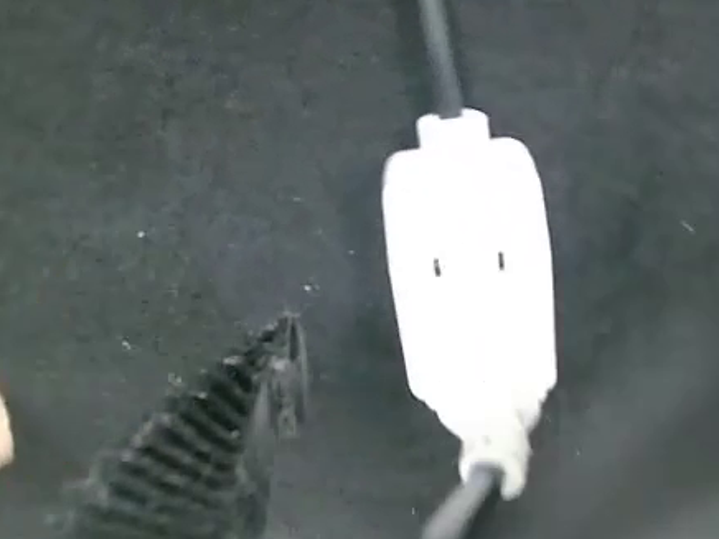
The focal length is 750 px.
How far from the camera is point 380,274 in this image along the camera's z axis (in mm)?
162

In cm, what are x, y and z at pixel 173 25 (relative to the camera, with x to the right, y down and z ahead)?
(-3.4, -4.5, 13.7)

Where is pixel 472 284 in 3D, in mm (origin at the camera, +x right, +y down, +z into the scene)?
(21, 3, 141)

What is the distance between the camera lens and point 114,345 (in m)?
0.174

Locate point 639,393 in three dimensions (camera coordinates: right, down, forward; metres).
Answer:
(0.065, 0.029, 0.176)

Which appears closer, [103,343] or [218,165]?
[218,165]

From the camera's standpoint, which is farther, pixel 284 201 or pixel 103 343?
pixel 103 343

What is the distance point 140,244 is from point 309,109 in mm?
48

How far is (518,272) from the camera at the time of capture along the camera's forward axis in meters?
0.142

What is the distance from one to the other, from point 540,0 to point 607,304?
0.222 ft

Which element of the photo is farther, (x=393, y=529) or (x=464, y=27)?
(x=393, y=529)

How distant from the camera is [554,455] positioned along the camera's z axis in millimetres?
185

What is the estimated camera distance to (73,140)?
15.0cm

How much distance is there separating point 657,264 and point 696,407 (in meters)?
0.040

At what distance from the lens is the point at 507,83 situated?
0.458ft

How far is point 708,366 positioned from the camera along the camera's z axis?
17.1 centimetres

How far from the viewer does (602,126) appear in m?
0.143

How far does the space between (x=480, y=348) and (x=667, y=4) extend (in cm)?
7.1

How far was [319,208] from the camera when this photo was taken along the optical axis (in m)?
0.154

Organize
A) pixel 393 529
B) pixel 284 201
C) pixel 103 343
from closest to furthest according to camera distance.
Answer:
pixel 284 201, pixel 103 343, pixel 393 529

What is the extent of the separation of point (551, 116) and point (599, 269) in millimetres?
37

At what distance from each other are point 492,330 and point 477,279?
1.0 cm

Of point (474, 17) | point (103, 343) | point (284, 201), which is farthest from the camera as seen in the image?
point (103, 343)
